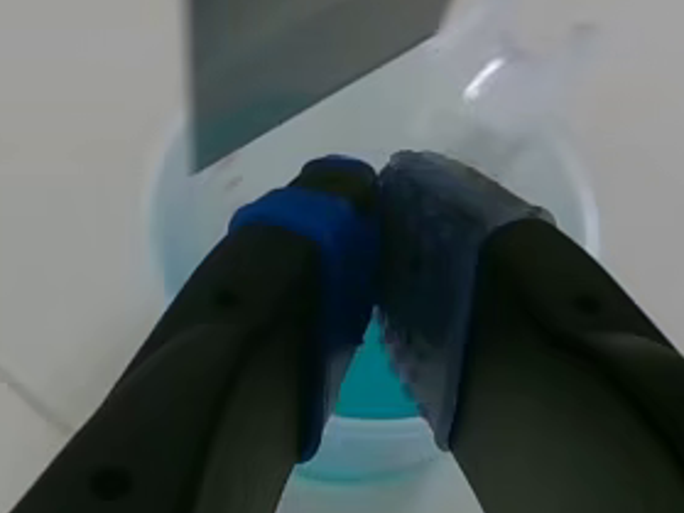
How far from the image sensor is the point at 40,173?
30.6 centimetres

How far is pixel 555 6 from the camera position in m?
0.337

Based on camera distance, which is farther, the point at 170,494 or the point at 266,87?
the point at 266,87

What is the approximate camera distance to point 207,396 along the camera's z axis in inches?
3.16

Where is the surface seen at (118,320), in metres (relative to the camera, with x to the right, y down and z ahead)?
(-0.067, 0.019, 0.288)

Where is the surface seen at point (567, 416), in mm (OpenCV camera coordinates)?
(20, 14, 90)

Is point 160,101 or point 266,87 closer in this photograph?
point 266,87

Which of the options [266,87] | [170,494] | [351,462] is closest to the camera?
[170,494]

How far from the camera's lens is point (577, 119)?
0.320 metres

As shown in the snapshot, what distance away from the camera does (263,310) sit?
3.70 inches

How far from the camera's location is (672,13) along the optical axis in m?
0.338

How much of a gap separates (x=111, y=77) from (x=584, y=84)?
0.160m

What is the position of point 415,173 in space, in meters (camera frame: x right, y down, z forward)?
(0.009, -0.011, 0.125)

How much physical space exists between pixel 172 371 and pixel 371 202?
0.166 feet

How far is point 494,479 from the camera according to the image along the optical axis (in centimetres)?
10.8

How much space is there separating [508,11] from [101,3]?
0.143 m

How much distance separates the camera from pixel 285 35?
0.142 metres

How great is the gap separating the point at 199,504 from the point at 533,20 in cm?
29.2

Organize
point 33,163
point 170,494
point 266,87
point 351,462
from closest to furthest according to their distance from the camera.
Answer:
point 170,494 → point 266,87 → point 351,462 → point 33,163

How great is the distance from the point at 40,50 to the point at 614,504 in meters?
0.286

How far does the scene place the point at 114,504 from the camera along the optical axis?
6.9 centimetres

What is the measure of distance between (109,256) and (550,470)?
223 millimetres
